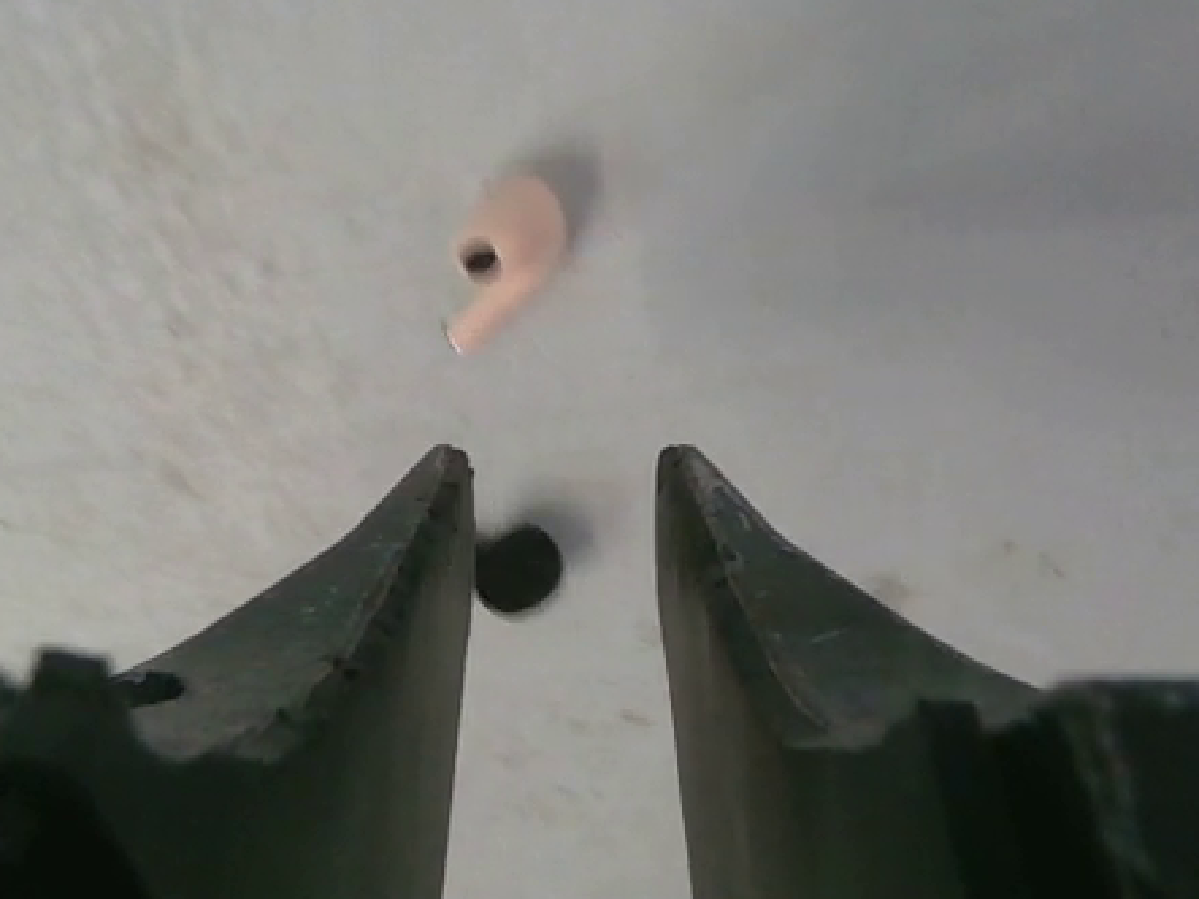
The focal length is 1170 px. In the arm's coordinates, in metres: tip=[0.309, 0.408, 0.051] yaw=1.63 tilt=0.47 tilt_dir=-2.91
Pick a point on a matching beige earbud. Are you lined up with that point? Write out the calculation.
Matching beige earbud: pixel (510, 247)
Spot straight below the gripper: (583, 328)
Gap right in the image ≈ -0.009 m
Gap up in the image ≈ 0.020 m
Image right, in the arm's axes = (cos(yaw), sin(yaw)) = (cos(1.63), sin(1.63)) = (-0.059, 0.998)
Image up, in the arm's axes = (-sin(yaw), cos(yaw)) = (-0.998, -0.059)
Move = gap right × image right + gap up × image up = -0.009 × (-0.059, 0.998) + 0.020 × (-0.998, -0.059) = (-0.019, -0.010) m
New position = tip + move = (0.309, 0.408) + (-0.019, -0.010) = (0.290, 0.398) m
Length of the move = √((-0.019)² + (-0.010)²) = 0.021 m
Lined up (within 0.02 m)? 0.021 ≥ 0.02, so no
